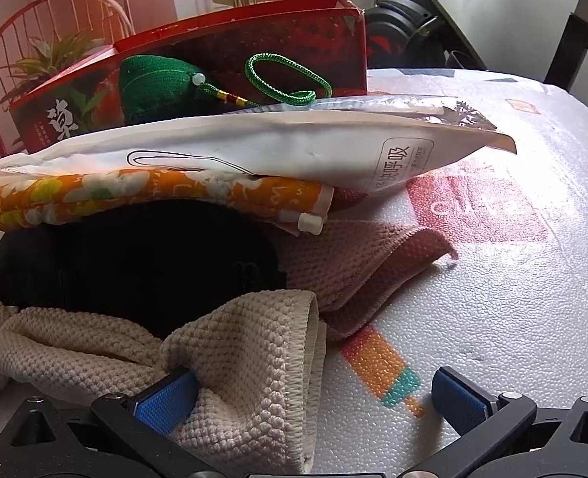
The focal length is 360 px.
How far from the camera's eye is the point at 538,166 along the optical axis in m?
0.273

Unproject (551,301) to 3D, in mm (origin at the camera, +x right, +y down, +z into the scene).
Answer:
(146, 31, 166)

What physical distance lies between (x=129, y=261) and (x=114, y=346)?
0.043 m

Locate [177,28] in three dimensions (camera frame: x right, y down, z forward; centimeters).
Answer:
(-15.4, -28.2, 40.3)

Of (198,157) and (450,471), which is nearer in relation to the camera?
(450,471)

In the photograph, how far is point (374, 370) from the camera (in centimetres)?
15.5

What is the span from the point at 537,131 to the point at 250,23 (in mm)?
321

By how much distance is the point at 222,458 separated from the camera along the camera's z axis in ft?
0.338

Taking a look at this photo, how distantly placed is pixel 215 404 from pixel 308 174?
4.11 inches

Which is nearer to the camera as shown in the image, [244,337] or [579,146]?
[244,337]

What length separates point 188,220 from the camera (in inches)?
6.50

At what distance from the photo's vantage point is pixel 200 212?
0.541 feet

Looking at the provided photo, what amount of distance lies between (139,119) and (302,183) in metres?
0.115

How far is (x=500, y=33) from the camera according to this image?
0.923 metres

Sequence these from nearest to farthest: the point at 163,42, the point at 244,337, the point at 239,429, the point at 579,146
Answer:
the point at 239,429
the point at 244,337
the point at 163,42
the point at 579,146

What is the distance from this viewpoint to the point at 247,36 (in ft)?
0.714

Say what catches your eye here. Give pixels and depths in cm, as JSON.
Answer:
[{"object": "red text panel", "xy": [482, 210], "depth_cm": 23.3}]

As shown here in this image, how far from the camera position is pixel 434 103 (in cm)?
14.7
